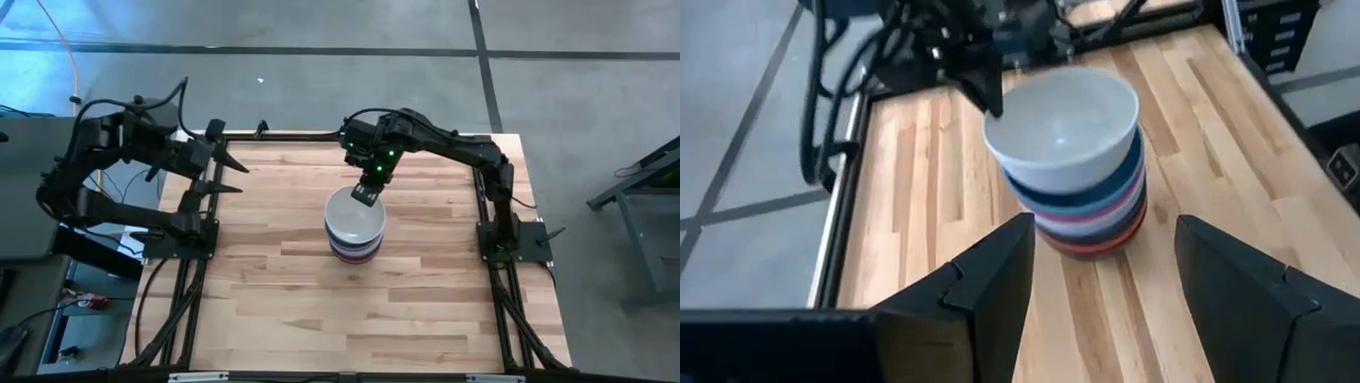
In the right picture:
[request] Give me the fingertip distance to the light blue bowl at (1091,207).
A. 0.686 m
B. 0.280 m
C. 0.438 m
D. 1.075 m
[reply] B
